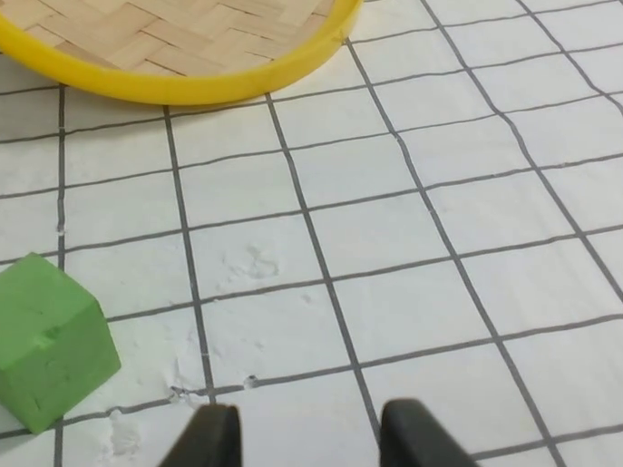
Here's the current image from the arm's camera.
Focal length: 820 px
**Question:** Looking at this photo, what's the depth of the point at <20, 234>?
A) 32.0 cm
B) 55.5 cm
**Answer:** A)

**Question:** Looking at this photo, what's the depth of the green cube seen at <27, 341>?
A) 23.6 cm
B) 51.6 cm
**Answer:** A)

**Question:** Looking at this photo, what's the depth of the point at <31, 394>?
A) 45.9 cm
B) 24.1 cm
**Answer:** B)

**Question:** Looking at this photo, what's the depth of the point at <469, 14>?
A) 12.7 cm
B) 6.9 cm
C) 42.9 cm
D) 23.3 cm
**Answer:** C)

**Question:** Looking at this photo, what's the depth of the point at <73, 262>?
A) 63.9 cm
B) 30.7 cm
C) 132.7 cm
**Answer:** B)

